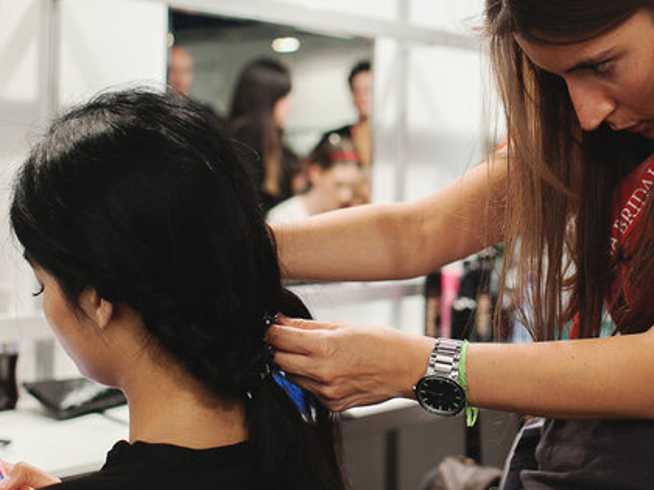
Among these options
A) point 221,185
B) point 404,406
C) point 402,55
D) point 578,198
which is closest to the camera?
point 221,185

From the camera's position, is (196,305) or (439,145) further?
(439,145)

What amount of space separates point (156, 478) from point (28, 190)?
36cm

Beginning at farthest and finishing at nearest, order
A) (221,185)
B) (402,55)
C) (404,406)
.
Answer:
(402,55)
(404,406)
(221,185)

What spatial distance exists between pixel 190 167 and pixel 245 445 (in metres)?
0.34

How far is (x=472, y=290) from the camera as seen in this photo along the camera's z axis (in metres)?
2.76

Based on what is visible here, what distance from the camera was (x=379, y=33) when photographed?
2593 millimetres

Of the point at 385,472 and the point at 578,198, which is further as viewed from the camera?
the point at 385,472

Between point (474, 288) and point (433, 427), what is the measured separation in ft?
2.73

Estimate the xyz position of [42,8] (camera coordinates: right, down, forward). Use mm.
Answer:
(-685, -573, 2214)

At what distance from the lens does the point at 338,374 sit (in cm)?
111

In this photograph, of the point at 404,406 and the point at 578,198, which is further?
the point at 404,406

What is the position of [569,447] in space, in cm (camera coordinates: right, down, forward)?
(31, 26, 116)

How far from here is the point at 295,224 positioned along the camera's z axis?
145 cm

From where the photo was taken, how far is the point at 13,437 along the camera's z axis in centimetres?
191

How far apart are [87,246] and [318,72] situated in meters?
1.75

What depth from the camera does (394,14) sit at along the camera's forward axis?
3.05 meters

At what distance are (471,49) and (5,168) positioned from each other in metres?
1.55

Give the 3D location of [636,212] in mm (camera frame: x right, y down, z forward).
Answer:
(396, -41, 1132)

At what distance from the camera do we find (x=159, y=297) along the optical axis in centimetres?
103

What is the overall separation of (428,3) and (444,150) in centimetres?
53

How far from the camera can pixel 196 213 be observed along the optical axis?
39.7 inches

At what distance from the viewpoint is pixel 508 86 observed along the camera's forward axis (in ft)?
4.08
